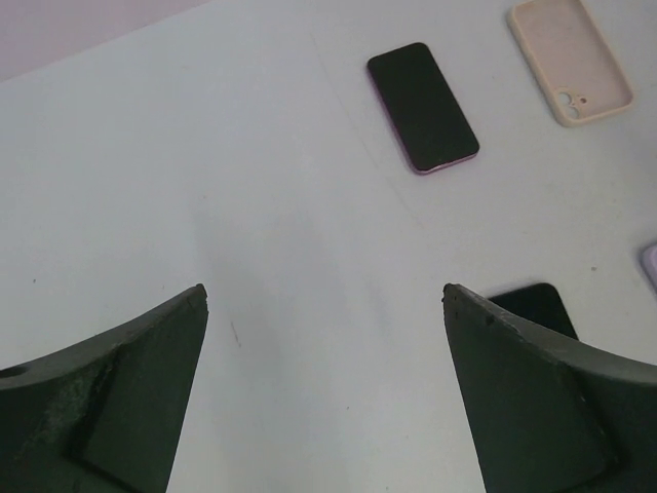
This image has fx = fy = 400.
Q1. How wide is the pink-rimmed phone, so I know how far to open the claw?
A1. Measured across, the pink-rimmed phone comes to 0.070 m.

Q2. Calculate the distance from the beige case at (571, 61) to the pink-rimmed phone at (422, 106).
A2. The vector from the beige case to the pink-rimmed phone has a length of 0.164 m.

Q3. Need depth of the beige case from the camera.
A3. In this image, the depth of the beige case is roughly 0.413 m.

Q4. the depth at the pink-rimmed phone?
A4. As far as I can tell, the pink-rimmed phone is 0.410 m from the camera.

